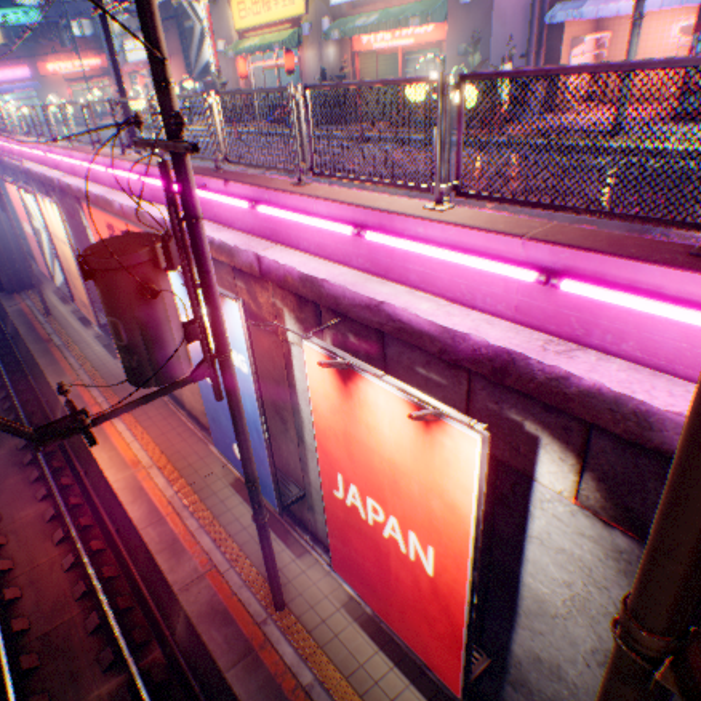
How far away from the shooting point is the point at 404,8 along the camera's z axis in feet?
55.5

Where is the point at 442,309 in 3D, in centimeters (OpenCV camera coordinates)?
(90, -41, 532)

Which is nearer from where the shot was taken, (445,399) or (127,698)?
(445,399)

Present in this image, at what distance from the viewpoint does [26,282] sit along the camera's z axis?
80.6 ft

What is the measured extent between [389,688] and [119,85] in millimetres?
14618

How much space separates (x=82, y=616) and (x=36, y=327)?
14.7 meters

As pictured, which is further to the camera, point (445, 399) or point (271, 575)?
point (271, 575)

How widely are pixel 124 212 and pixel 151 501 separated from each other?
6.87m

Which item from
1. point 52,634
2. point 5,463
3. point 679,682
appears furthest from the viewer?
point 5,463

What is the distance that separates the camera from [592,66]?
426cm

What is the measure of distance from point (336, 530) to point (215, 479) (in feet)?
18.1

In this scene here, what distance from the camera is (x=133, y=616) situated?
1048 cm

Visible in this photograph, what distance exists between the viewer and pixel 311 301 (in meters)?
7.02

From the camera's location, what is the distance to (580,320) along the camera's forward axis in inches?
181

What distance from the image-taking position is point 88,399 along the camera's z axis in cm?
1570

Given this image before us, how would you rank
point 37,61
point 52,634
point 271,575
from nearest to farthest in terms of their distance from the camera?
point 271,575 → point 52,634 → point 37,61

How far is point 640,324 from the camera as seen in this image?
4.24 m

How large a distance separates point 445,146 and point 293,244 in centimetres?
272

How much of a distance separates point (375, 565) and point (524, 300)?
430 centimetres

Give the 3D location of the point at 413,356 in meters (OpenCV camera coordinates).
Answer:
(0.67, 0.07, 5.84)

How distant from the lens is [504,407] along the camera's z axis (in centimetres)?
511

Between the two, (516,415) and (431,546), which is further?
(431,546)

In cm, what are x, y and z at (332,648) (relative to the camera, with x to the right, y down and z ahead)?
(-35, 506, 863)
